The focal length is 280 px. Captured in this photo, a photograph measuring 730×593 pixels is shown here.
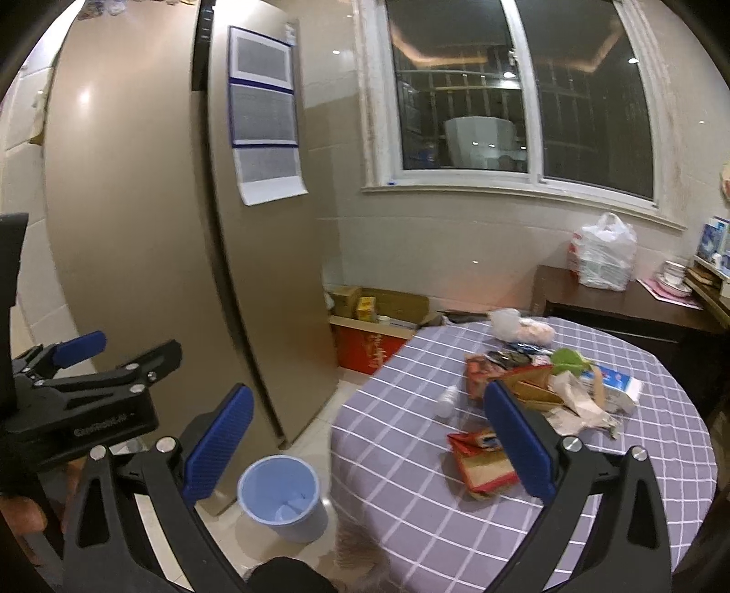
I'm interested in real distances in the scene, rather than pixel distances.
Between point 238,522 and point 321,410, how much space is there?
26.63 inches

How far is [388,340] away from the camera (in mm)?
1322

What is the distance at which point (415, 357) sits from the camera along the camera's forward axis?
44.2 centimetres

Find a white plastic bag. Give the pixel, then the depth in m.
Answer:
[602, 251], 0.721 m

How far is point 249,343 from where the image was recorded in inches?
32.28

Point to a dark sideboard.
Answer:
(639,306)

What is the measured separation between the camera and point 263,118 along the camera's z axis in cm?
69.0

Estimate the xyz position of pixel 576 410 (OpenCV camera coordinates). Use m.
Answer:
(0.236, 0.119, 0.237)

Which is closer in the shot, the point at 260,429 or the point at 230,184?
the point at 230,184

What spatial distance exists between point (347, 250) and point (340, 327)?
1.360ft

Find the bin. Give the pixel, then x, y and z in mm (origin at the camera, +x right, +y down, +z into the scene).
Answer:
(281, 495), at (-305, 675, 800)

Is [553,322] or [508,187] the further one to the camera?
[508,187]

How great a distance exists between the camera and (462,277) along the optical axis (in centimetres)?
125.3

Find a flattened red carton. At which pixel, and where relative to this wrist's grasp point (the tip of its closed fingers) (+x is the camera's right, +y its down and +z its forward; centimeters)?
[484, 461], offset (11.0, 11.2, 9.2)

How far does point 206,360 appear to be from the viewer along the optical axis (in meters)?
0.675

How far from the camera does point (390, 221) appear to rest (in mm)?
1311

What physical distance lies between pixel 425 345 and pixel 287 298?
0.625 meters

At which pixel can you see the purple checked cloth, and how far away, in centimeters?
(456,525), 18.7 centimeters

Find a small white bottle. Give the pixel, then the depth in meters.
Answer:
(446,400), 0.321 meters

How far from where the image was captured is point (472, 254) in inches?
46.65

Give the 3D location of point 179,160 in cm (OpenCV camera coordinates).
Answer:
(-44.7, -34.5, 49.3)

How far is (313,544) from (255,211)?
1077 mm

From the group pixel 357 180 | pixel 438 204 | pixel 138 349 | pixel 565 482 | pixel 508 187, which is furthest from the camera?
pixel 357 180
